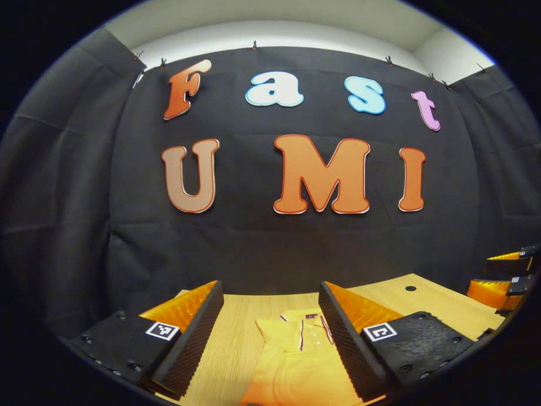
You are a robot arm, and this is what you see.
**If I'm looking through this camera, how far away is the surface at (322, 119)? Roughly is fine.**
0.68 metres

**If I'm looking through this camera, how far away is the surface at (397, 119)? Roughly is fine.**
0.67 metres

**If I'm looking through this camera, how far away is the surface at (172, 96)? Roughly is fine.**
0.70 metres

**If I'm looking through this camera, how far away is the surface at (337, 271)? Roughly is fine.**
0.71 metres

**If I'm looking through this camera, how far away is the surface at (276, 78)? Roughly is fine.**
0.68 metres

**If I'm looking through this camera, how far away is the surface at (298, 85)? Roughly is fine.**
0.67 metres

